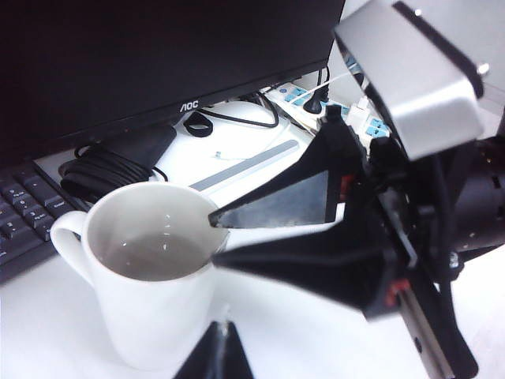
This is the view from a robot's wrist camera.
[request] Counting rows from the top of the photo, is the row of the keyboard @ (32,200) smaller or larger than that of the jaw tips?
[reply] The row number is smaller for the keyboard @ (32,200).
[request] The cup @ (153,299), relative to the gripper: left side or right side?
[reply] In this image, the cup @ (153,299) sits on the gripper's left.
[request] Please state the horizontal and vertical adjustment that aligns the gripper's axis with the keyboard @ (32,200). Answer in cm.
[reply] The in-plane displacement from the gripper axis to the keyboard @ (32,200) amounts to 19.5 cm to the left and 8.5 cm down.
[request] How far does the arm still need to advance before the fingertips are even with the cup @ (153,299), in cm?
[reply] Along the tool axis, the cup @ (153,299) sits beyond the tool tip by 7.3 cm.
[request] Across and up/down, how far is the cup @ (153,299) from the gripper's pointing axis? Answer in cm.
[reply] In the tool frame, pointing the fingers straight at the cup @ (153,299) calls for a shift of 4.7 cm to the left and 6.3 cm down.
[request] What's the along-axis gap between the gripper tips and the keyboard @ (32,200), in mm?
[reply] To be level with the keyboard @ (32,200), the gripper must still advance 211 mm.
